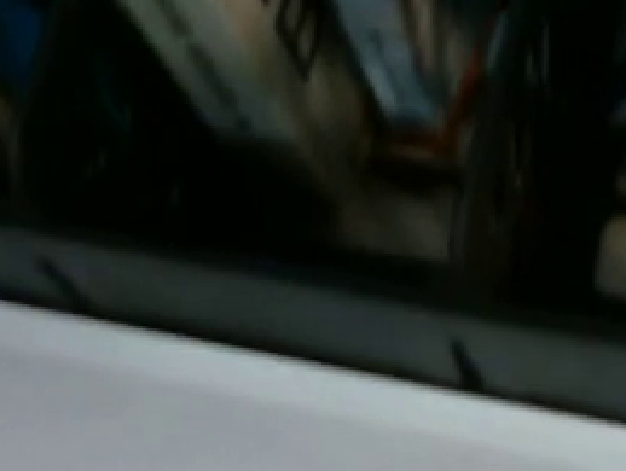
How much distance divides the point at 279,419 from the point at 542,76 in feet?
0.28

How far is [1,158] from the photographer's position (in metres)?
0.36

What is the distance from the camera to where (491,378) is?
269 millimetres

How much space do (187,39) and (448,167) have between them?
0.09 m

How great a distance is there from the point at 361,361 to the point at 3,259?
0.07 metres

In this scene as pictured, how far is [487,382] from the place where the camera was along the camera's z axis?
0.27 m

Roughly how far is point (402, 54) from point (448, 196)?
48 mm

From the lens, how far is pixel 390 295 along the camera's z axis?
248 millimetres

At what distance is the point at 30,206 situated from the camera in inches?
10.62

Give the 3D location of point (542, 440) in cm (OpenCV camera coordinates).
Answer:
(4.4, 3.9, 27.6)

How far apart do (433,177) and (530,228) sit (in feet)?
0.22

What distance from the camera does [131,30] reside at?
293mm

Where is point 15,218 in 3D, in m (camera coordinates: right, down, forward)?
(-0.054, -0.003, 0.271)

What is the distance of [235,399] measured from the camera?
0.29 metres

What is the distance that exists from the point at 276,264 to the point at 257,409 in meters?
0.05

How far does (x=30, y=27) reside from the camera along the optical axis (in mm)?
313

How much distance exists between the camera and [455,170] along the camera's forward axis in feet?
1.15

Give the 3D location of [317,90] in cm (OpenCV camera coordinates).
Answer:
(0.1, -3.1, 32.0)
